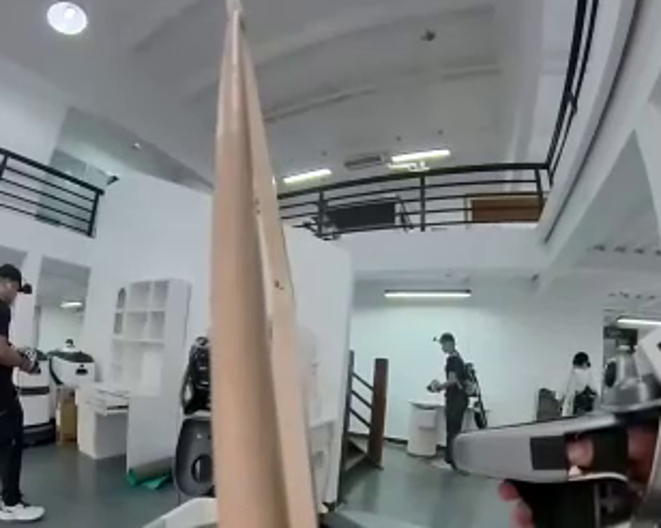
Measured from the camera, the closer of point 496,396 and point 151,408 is point 151,408.
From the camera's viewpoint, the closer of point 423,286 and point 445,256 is point 445,256.
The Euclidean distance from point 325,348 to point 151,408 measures 171cm.
